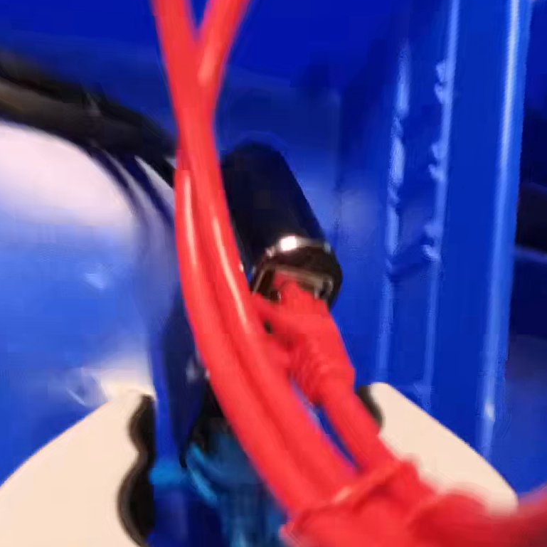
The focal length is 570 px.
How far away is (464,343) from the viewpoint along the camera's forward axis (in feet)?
0.500

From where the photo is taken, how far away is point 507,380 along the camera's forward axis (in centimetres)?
35.4

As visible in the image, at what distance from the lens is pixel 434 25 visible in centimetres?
20.3

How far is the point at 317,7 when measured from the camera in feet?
0.758
